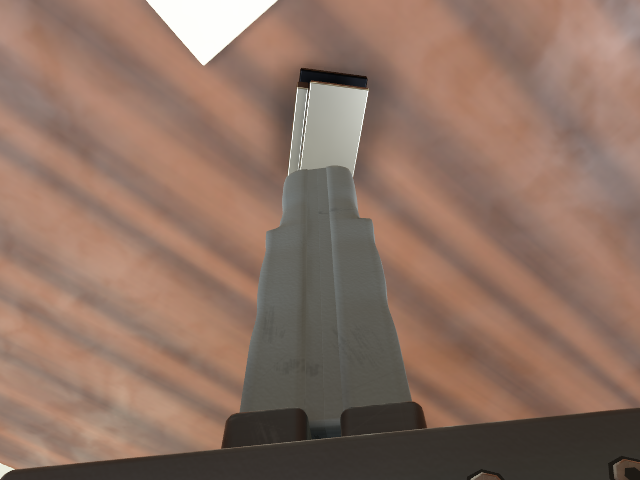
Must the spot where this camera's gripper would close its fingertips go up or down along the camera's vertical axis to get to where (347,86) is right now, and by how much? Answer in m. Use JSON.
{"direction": "up", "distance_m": 0.055}

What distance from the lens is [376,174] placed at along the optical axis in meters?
0.284

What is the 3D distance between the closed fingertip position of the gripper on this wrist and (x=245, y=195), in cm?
13.0

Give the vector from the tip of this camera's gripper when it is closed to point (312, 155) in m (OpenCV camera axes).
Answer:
(-0.004, -0.026, 0.086)

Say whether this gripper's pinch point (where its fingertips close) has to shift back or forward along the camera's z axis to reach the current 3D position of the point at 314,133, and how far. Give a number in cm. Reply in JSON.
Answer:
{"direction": "forward", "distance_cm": 8.0}

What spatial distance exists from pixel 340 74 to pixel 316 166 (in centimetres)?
4.7

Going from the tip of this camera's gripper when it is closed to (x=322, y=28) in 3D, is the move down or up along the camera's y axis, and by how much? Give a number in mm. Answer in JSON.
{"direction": "up", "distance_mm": 86}

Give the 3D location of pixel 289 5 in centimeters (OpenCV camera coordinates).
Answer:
(-1.4, -11.1, 24.0)

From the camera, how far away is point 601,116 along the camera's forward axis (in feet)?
0.883

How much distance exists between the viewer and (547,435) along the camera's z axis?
59 millimetres

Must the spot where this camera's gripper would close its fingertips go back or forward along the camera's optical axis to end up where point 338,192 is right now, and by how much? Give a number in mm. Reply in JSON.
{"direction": "back", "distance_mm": 23}

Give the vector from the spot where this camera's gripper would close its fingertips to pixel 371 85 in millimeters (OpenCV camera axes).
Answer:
(26, -63, 92)

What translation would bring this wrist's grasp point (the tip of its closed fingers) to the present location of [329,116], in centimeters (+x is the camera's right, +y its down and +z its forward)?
(0.4, -4.3, 7.6)

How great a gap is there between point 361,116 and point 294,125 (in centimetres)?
3.3

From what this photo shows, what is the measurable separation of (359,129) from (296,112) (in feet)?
0.104

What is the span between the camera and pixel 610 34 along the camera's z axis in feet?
0.814

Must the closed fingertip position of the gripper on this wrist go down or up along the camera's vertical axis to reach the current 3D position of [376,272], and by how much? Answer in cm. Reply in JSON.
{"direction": "down", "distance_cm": 2.3}

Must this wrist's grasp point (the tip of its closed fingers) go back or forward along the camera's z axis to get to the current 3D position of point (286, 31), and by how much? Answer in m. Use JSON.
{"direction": "forward", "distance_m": 0.078}

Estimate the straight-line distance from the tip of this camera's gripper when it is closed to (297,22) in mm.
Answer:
117

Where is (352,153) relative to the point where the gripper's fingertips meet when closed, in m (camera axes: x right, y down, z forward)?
(0.016, -0.027, 0.085)
